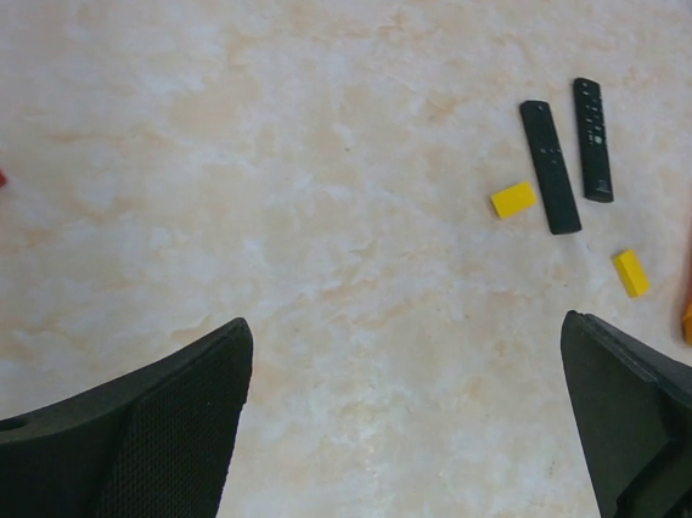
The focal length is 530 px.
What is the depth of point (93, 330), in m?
0.343
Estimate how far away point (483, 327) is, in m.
0.488
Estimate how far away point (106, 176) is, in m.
0.368
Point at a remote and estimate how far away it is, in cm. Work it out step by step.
Location: (540, 130)
Edges: (531, 101), (567, 232)
Size in pixels = sqrt((567 - 531)**2 + (232 - 101)**2) = 136 px
True size ~ 15.0 cm
Depth = focal length * true size / size in pixels = 530 * 15.0 / 136 = 58.5 cm
